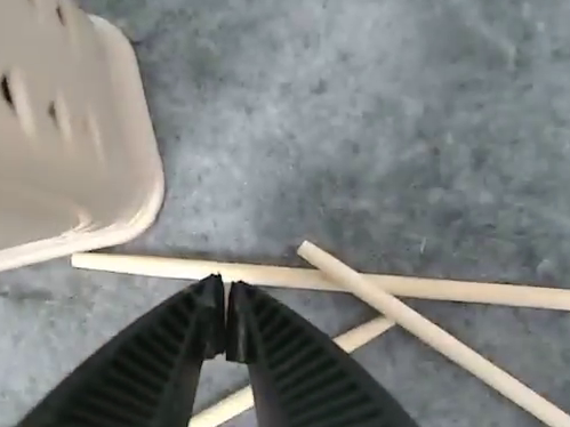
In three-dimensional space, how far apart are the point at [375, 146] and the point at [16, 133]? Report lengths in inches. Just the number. 4.0
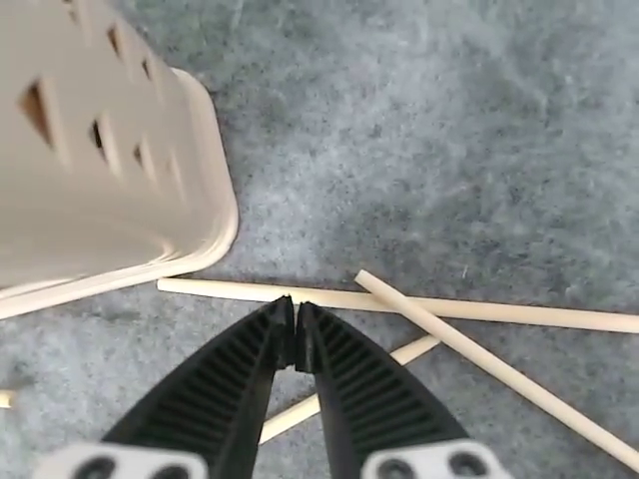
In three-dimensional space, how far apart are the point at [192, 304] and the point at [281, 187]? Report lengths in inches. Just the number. 2.1
